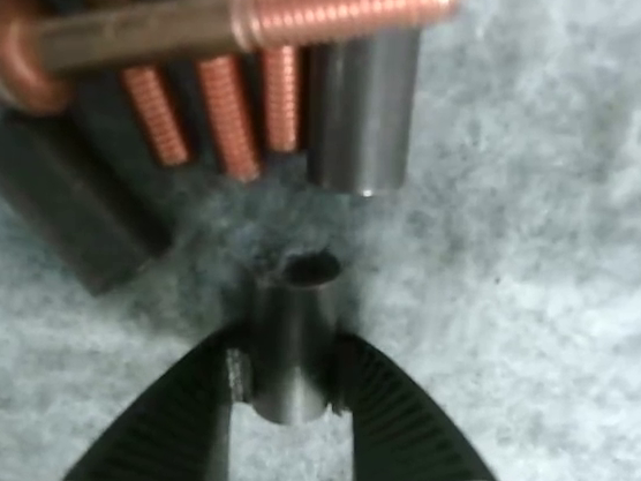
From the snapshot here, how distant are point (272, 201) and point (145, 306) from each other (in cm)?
3.8

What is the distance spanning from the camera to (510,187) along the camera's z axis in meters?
0.10

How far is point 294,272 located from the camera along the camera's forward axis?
0.352 feet

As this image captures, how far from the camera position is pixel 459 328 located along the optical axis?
11.4 cm

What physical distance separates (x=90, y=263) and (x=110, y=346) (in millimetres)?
30

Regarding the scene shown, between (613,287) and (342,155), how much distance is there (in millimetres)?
66

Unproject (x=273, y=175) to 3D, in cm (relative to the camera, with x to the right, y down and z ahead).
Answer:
(-0.9, -1.3, 10.1)

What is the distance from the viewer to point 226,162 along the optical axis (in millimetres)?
92

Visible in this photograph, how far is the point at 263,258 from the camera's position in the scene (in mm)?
109

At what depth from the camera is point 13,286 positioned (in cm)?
11.3

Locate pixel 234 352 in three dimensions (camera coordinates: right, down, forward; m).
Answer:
(-0.019, 0.024, 0.112)

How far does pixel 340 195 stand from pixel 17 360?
8.5 cm

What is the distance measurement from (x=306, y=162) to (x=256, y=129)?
0.038 feet

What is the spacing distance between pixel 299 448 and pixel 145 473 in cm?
6.3

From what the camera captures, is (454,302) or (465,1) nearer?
(465,1)

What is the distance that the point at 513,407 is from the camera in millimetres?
123

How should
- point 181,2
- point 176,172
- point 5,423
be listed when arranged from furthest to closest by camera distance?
1. point 5,423
2. point 176,172
3. point 181,2

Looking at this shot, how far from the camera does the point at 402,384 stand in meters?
0.10

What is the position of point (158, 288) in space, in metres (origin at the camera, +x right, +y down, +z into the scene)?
(-0.035, 0.011, 0.113)

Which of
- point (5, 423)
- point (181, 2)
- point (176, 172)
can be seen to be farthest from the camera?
point (5, 423)

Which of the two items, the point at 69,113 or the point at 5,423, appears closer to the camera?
the point at 69,113

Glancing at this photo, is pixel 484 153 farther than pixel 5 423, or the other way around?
pixel 5 423

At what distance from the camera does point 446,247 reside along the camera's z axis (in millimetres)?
106
